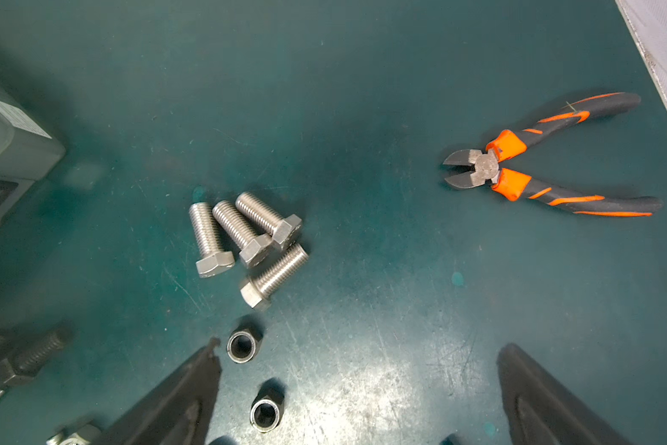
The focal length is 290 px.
A robot computes the horizontal offset from the white sticker at (20, 121) to the silver hex bolt at (281, 227) in image pixels, with x increasing rightward. Is that offset negative or positive?
positive
In the camera image, the small nut at (244, 341) is absent from which side of the white sticker at (20, 121): left or right?
left
Zoomed in at the bottom of this image and scrolling up, which of the white sticker at (20, 121) or the silver hex bolt at (281, 227) comes into view first?
the silver hex bolt
